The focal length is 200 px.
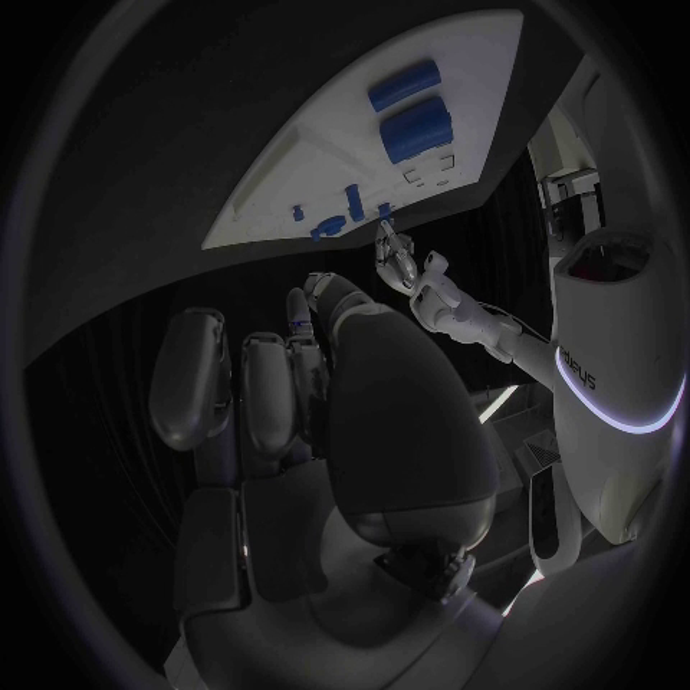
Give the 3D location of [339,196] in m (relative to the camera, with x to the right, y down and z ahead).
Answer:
(0.001, -0.160, 0.234)

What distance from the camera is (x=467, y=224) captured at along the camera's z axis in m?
1.056

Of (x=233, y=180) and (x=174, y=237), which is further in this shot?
(x=174, y=237)

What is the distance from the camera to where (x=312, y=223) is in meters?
0.319

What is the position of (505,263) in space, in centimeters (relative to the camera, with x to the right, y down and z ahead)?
(113.9, -44.3, 100.0)

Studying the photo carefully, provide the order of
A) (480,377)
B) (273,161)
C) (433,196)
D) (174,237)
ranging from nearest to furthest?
(273,161), (174,237), (433,196), (480,377)

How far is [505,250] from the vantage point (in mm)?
974

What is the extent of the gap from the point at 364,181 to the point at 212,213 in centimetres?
18.7

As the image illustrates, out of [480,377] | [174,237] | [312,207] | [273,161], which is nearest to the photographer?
[273,161]

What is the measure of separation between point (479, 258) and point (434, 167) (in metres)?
1.284

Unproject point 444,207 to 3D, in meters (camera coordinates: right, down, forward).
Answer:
(0.325, -0.337, 0.490)

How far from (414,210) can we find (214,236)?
471 millimetres

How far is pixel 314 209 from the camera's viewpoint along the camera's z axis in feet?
0.822

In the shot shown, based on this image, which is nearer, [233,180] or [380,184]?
[233,180]

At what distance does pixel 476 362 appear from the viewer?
142.7 cm

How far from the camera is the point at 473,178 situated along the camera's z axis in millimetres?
277

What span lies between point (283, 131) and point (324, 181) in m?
0.083

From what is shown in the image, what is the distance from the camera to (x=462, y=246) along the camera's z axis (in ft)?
3.568

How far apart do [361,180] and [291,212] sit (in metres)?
0.096

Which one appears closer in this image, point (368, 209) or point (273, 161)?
point (273, 161)

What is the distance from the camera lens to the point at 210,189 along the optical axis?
130 millimetres

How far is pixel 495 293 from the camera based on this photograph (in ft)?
3.642

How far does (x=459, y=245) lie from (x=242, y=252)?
4.256ft
